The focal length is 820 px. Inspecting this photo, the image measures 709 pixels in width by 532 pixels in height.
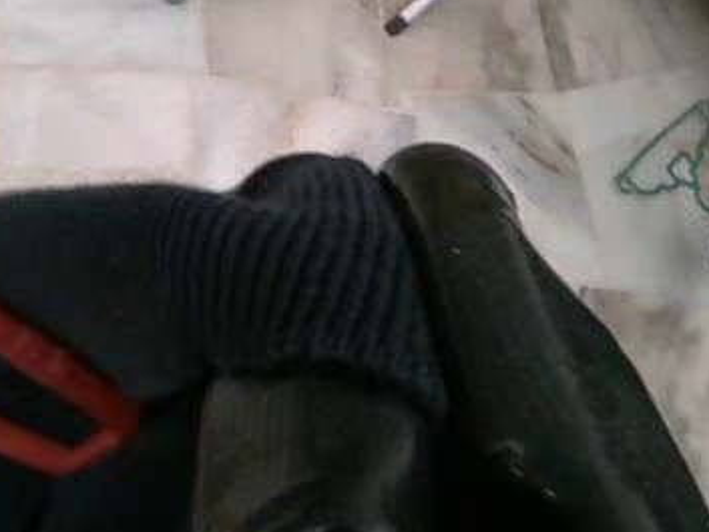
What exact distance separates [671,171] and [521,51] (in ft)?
1.095

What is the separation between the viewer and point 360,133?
3.701 ft

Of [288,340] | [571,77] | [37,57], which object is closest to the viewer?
[288,340]

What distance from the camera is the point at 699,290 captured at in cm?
135.8

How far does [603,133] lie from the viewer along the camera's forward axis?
4.554 feet

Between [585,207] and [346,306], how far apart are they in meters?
1.292

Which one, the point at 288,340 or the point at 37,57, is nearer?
the point at 288,340

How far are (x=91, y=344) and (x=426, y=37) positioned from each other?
1243 millimetres

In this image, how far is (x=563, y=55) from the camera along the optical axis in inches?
55.71

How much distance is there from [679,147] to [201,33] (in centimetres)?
88.1

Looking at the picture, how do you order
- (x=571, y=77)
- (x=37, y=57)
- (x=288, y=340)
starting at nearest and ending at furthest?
(x=288, y=340) → (x=37, y=57) → (x=571, y=77)

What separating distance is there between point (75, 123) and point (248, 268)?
93.8 centimetres

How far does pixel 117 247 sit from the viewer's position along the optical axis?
0.250ft

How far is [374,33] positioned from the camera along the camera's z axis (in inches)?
47.67

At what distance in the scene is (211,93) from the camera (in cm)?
103.1

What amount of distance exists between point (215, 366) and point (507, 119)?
49.94 inches

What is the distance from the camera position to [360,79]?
1165 mm

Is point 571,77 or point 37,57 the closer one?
point 37,57

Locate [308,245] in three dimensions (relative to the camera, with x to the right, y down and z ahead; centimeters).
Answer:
(-0.4, -0.2, 6.3)

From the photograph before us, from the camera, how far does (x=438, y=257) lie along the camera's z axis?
67 millimetres

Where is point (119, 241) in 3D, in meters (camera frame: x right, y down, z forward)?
(-0.022, -0.002, 0.076)

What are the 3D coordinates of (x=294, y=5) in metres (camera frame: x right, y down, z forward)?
(-0.087, -0.380, 1.151)
